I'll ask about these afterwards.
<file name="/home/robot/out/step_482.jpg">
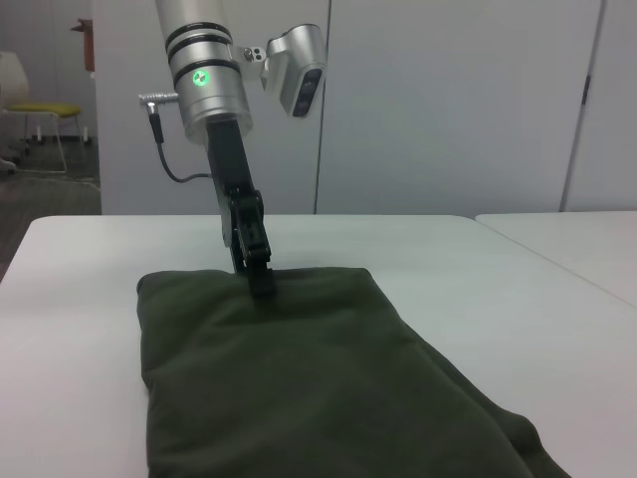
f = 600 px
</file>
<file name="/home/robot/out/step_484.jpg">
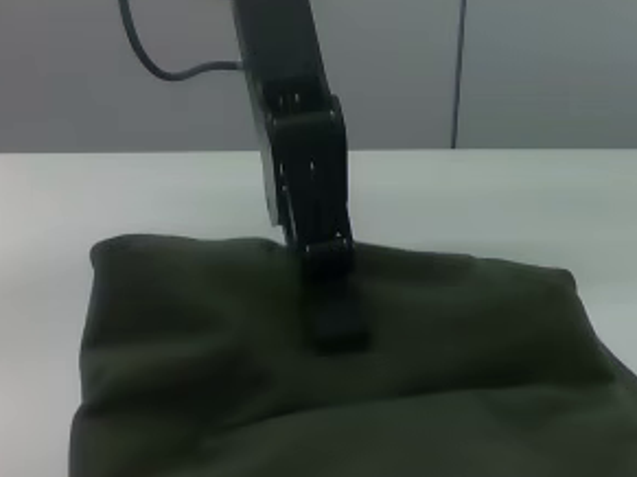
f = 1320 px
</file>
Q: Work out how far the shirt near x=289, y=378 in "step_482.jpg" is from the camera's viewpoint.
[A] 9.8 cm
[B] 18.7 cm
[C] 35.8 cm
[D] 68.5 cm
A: [C]
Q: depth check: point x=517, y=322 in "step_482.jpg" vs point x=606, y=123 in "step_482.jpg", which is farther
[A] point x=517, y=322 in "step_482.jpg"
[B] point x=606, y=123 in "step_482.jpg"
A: [B]
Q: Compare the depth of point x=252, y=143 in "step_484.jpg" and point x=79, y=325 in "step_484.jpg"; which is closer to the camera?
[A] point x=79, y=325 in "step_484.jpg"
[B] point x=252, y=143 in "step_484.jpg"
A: [A]
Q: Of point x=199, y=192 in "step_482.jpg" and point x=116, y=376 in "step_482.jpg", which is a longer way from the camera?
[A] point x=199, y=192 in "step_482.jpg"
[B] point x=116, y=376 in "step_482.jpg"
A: [A]
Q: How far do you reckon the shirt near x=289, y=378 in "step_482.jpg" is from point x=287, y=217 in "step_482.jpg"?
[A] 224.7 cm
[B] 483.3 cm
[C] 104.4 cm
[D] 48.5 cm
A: [D]
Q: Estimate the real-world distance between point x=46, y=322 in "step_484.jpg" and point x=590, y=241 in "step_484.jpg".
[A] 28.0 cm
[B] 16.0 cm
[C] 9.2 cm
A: [A]
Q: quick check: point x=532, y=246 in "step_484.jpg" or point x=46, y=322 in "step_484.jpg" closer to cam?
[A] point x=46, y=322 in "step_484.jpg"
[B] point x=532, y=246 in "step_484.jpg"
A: [A]
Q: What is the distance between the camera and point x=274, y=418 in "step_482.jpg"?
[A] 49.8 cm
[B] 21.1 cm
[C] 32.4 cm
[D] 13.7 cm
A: [C]
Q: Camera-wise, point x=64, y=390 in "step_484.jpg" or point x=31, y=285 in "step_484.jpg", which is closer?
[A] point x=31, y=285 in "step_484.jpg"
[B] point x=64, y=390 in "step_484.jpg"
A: [B]
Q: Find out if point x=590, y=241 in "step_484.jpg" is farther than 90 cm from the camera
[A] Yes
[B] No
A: [B]
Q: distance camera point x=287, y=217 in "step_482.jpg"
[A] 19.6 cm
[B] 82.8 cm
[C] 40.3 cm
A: [B]
